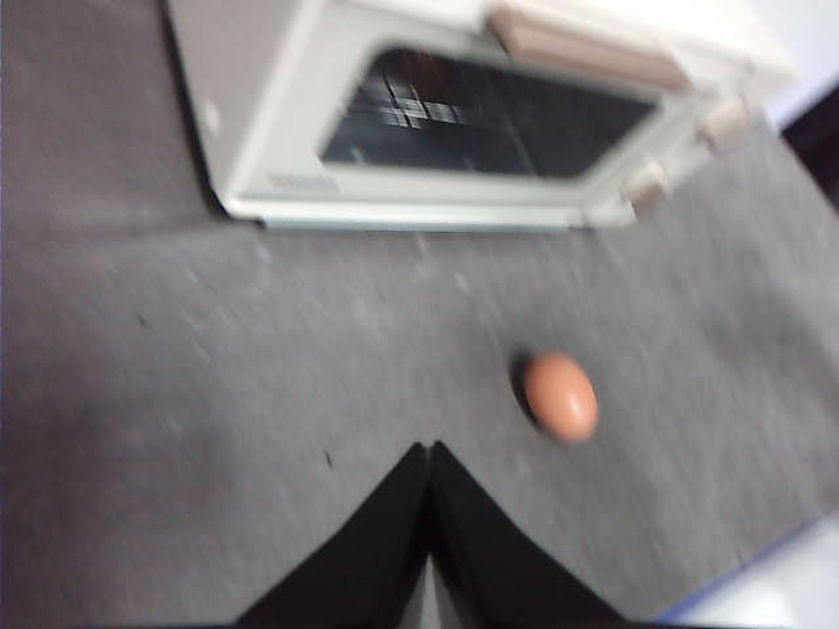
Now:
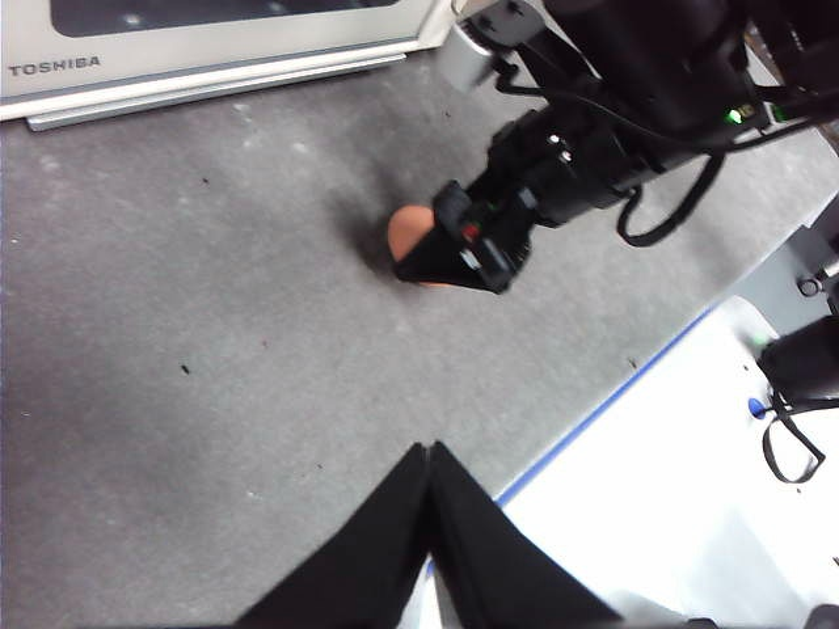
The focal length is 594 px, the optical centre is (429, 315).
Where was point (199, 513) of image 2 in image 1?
hidden
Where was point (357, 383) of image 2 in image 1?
hidden
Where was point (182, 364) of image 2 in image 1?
[329, 454]
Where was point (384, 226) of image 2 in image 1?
[522, 366]
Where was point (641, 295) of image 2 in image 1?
[759, 492]
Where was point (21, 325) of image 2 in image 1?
[213, 387]
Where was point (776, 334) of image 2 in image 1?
out of view
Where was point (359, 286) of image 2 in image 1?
[490, 418]
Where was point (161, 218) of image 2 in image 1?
[340, 320]
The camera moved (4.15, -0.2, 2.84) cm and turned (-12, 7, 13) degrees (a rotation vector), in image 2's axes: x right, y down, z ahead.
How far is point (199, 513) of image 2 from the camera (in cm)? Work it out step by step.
Same point in image 1: hidden, so can't triangulate
Depth ≈ 28.1 cm
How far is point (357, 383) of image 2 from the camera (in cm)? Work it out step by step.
Same point in image 1: hidden, so can't triangulate
Depth ≈ 34.7 cm
